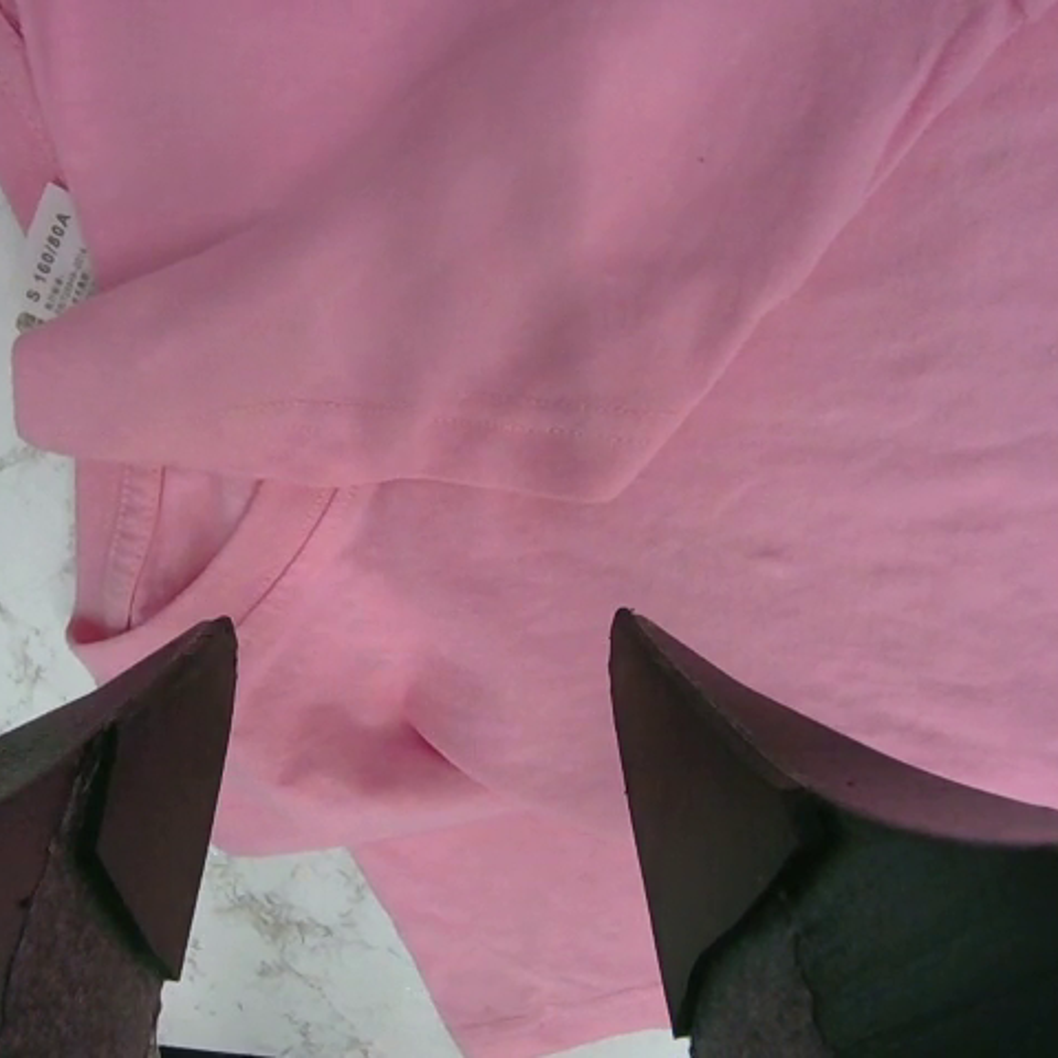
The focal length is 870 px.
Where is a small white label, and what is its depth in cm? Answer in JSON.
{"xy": [56, 285], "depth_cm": 21.2}
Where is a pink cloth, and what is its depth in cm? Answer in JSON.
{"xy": [512, 320], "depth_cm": 20.1}
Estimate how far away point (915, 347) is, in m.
0.19
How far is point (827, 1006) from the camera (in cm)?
7.0
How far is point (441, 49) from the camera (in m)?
0.18
